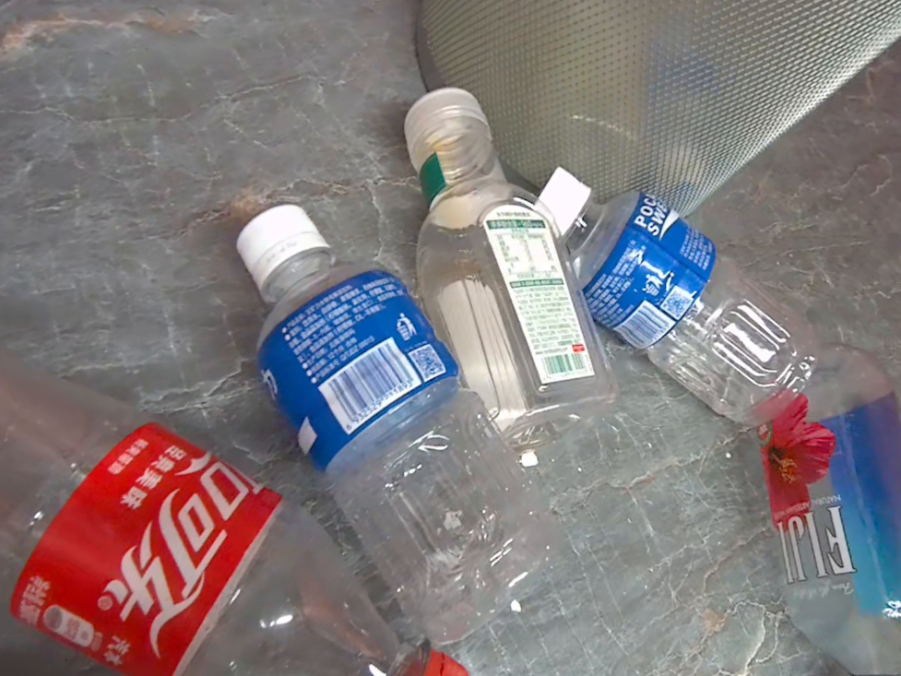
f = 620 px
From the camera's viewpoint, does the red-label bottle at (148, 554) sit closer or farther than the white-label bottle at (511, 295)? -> closer
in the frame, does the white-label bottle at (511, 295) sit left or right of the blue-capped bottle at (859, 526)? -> left
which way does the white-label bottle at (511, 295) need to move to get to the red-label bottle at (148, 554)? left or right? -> left
